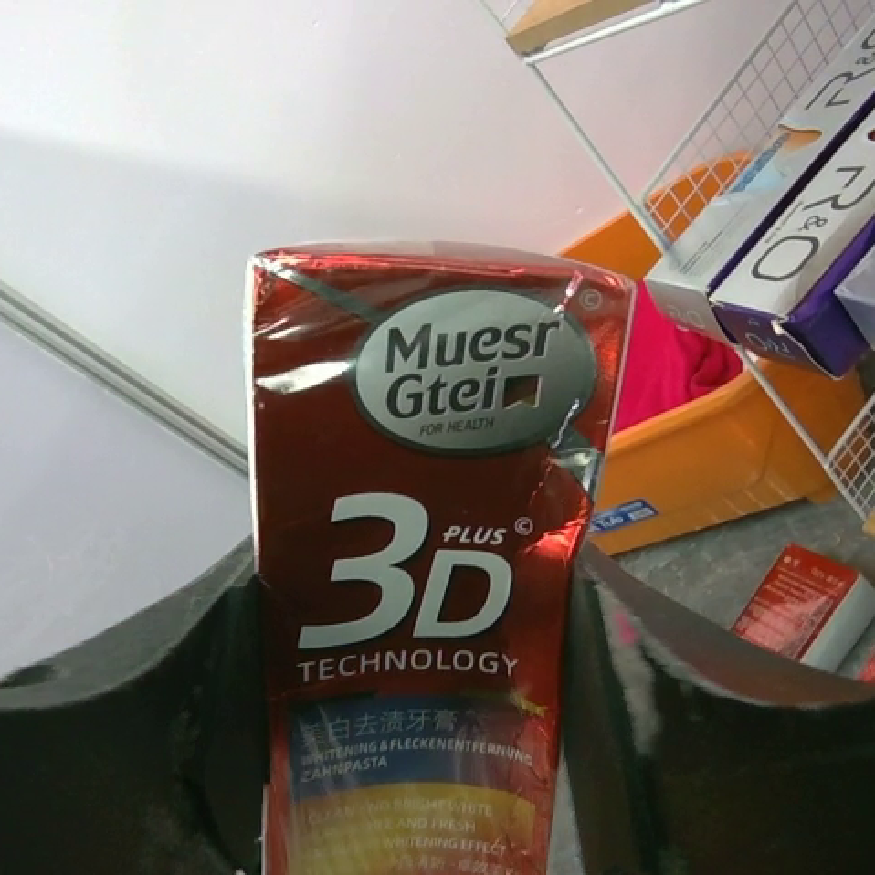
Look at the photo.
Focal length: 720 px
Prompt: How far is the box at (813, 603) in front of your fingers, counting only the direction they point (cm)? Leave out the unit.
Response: 13.4

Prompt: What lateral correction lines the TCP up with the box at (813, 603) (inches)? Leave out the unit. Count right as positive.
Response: +10.0

